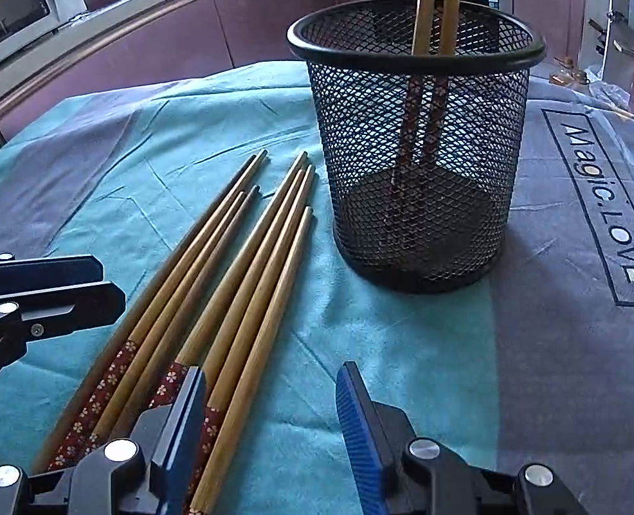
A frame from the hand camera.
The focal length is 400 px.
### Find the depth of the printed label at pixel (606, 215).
approx. 0.175 m

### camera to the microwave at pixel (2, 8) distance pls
approx. 0.542 m

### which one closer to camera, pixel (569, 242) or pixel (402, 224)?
pixel (402, 224)

